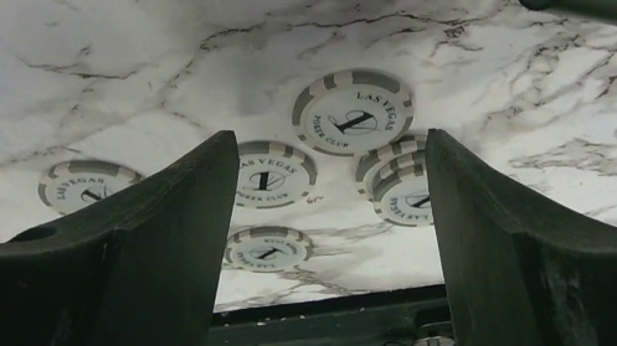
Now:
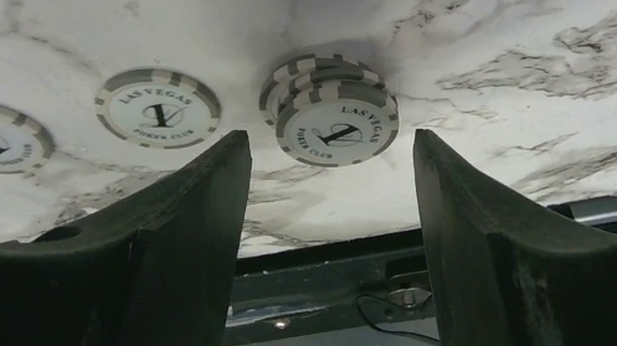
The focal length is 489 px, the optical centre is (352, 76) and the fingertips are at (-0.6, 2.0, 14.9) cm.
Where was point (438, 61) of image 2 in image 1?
[515, 145]
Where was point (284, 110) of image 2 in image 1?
[384, 182]
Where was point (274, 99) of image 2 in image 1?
[373, 173]
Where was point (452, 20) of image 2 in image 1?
[536, 114]
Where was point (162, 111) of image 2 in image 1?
[267, 177]
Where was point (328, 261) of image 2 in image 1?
[364, 308]
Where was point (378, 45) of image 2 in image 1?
[468, 131]
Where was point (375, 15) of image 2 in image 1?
[474, 108]
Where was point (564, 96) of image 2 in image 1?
[612, 175]
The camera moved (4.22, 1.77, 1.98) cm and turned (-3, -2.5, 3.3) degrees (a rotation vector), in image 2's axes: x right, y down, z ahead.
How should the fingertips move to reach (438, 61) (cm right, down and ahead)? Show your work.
Same point in image 1: (515, 145)
Lens distortion: small
Corrected for the turn = (515, 145) rotated by (3, 2.5, -3.3) degrees = (541, 110)
Shift in x = 541 - 438 = 103 px
Pixels from centre = 541 - 352 = 189 px
Depth = (focal length * move right - pixels from centre * move ahead) / shift = (489 * 4.22 - 189 * 1.98) / 103 = (2063.58 - 374.22) / 103 = 1689.36 / 103 = 16.4 cm
Right of the camera = (x - centre x) * depth / focal length = (438 - 352) * 16.4 / 489 = 2.9 cm
Down from the camera = (y - centre y) * depth / focal length = (61 - 76) * 16.4 / 489 = -0.5 cm
From the fingertips = (right, down, depth) - fingertips = (2.9, -0.5, 16.4) - (-0.6, 2.0, 14.9) = (3.5, -2.5, 1.5) cm
Between the fingers? no
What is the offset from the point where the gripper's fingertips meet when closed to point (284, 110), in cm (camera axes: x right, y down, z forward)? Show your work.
Same point in image 1: (384, 182)
Lens distortion: small
Corrected for the turn = (384, 182) rotated by (3, 2.5, -3.3) degrees = (410, 153)
Shift in x = 410 - 284 = 126 px
Pixels from centre = 410 - 352 = 58 px
Depth = (focal length * move right - pixels from centre * move ahead) / shift = (489 * 4.22 - 58 * 1.98) / 126 = (2063.58 - 114.84) / 126 = 1948.74 / 126 = 15.5 cm
Right of the camera = (x - centre x) * depth / focal length = (284 - 352) * 15.5 / 489 = -2.2 cm
Down from the camera = (y - centre y) * depth / focal length = (110 - 76) * 15.5 / 489 = 1.1 cm
From the fingertips = (right, down, depth) - fingertips = (-2.2, 1.1, 15.5) - (-0.6, 2.0, 14.9) = (-1.6, -0.9, 0.6) cm
Between the fingers? maybe
